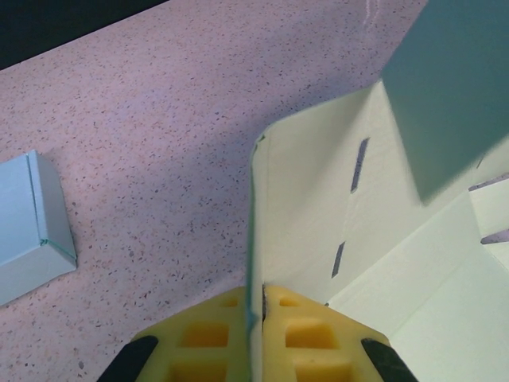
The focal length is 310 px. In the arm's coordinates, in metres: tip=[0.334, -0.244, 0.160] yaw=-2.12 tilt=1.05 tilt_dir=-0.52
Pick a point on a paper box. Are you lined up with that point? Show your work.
Paper box: pixel (37, 254)
Where the gripper would land if it went straight down: (269, 353)
Offset right in the image ≈ -0.171 m
Offset up in the image ≈ 0.059 m
Image right, in the arm's axes = (cos(yaw), sin(yaw)) = (cos(-2.12), sin(-2.12)) = (-0.522, -0.853)
Image up, in the arm's axes = (-sin(yaw), cos(yaw)) = (0.853, -0.522)
Move = offset right × image right + offset up × image up = -0.171 × (-0.522, -0.853) + 0.059 × (0.853, -0.522) = (0.140, 0.115) m
New position = tip + move = (0.334, -0.244) + (0.140, 0.115) = (0.474, -0.129) m
Length of the move = √(0.140² + 0.115²) = 0.181 m
Lined up (within 0.02 m)? 0.181 ≥ 0.02, so no
